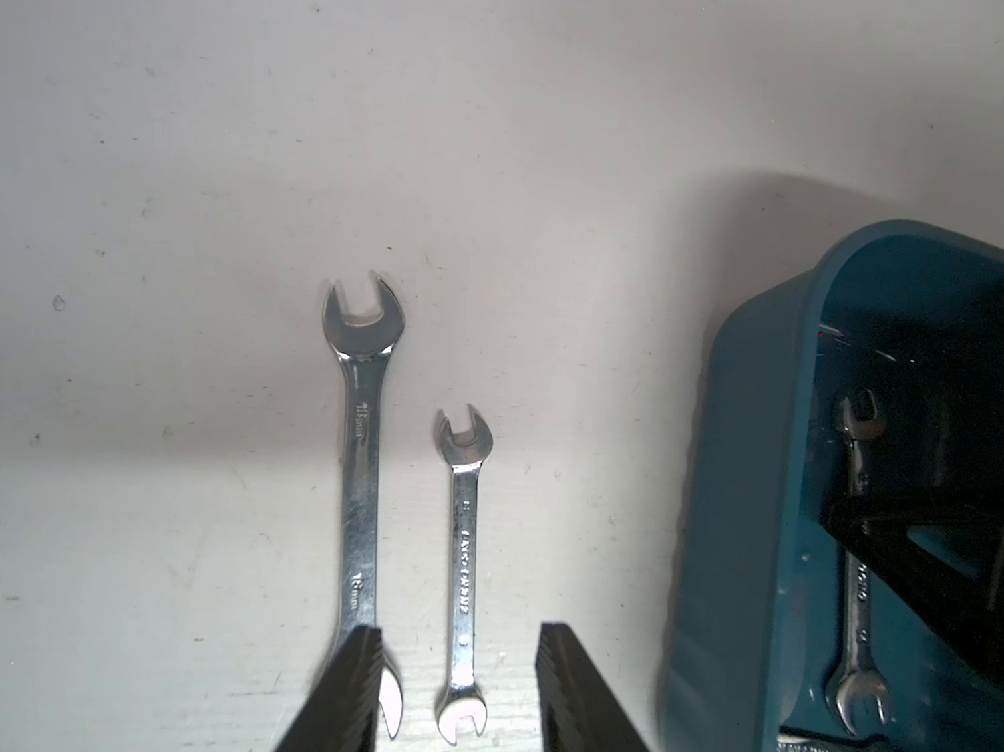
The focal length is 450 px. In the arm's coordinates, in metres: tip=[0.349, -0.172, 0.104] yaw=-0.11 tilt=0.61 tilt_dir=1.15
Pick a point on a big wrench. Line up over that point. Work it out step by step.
Big wrench: at (853, 683)
Spot straight below the gripper: (418, 546)
Offset right in the picture ≈ 0.202 m
Offset up in the picture ≈ -0.066 m
Picture right, in the arm's axes = (cos(yaw), sin(yaw)) = (cos(-0.11), sin(-0.11)) = (0.994, -0.110)
Picture up, in the arm's axes = (-sin(yaw), cos(yaw)) = (0.110, 0.994)
Move = offset right × picture right + offset up × picture up = 0.202 × (0.994, -0.110) + (-0.066) × (0.110, 0.994) = (0.194, -0.088) m
Goal = tip + move = (0.349, -0.172) + (0.194, -0.088) = (0.543, -0.260) m
Distance to move = √(0.194² + (-0.088)²) = 0.213 m
Lined up to begin with (within 0.02 m)? 0.213 ≥ 0.02, so no
